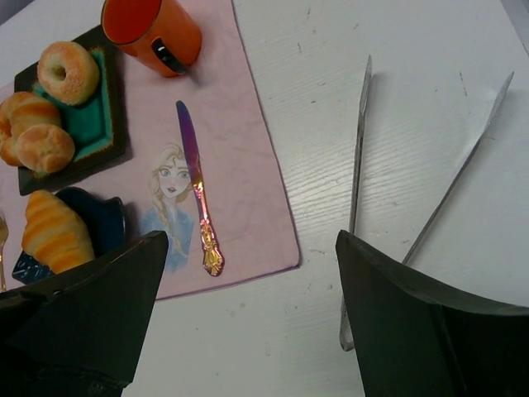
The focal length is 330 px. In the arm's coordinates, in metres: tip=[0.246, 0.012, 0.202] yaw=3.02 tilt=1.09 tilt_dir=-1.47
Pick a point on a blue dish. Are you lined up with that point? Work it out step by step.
Blue dish: pixel (103, 217)
Going straight down, the gripper lands at: (333, 249)
Gap right in the image ≈ -0.282 m
Gap up in the image ≈ 0.038 m
Image right, in the arm's axes = (cos(yaw), sin(yaw)) = (cos(3.02), sin(3.02)) = (-0.993, 0.121)
Image up, in the arm's axes = (-sin(yaw), cos(yaw)) = (-0.121, -0.993)
Move = gap right × image right + gap up × image up = -0.282 × (-0.993, 0.121) + 0.038 × (-0.121, -0.993) = (0.275, -0.072) m
Goal = tip + move = (0.246, 0.012) + (0.275, -0.072) = (0.521, -0.060) m
Length of the move = √(0.275² + (-0.072)²) = 0.284 m
Lined up (within 0.02 m)? 0.284 ≥ 0.02, so no
